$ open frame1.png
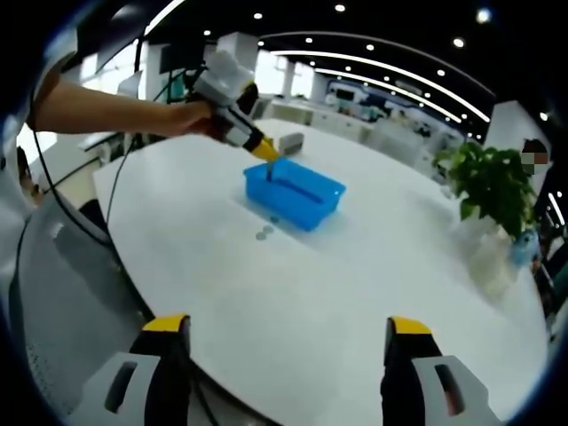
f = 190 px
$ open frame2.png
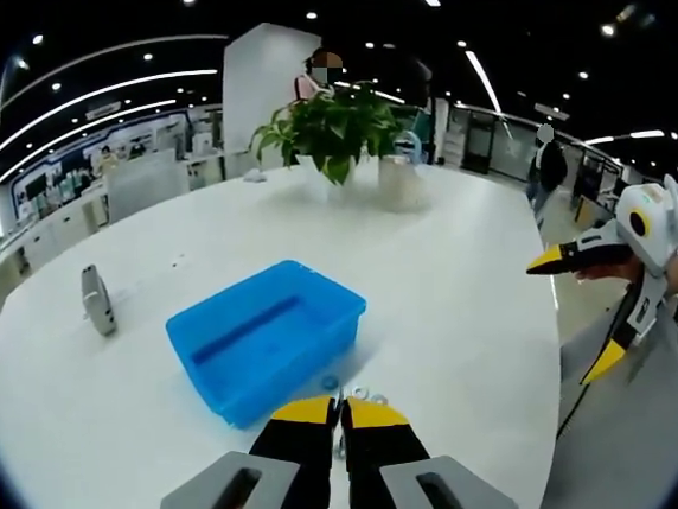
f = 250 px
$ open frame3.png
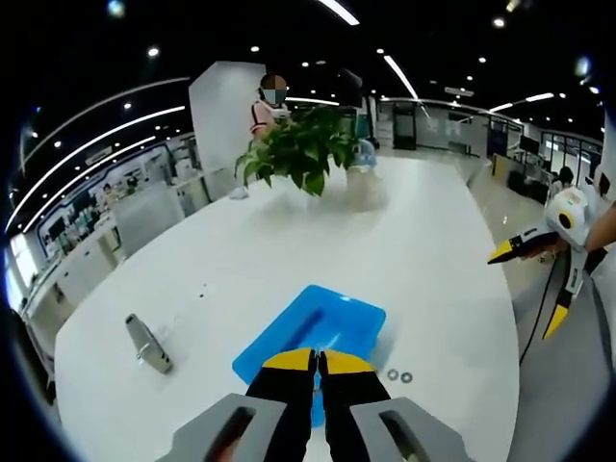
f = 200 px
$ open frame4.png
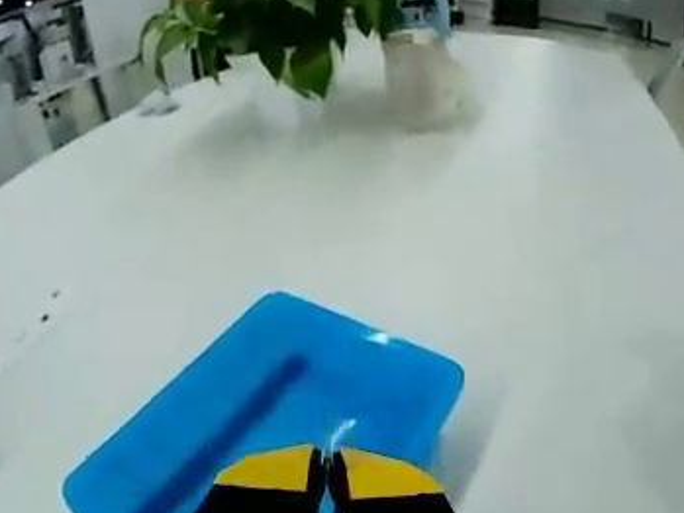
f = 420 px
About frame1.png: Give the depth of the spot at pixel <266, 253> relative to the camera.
26.3 centimeters
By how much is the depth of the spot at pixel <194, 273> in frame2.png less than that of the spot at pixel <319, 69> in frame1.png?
372.1 centimeters
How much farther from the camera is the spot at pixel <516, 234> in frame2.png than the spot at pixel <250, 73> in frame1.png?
36.2 centimeters
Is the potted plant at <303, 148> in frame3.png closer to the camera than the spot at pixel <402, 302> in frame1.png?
no
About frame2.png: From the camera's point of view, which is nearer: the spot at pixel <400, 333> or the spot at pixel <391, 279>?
the spot at pixel <400, 333>
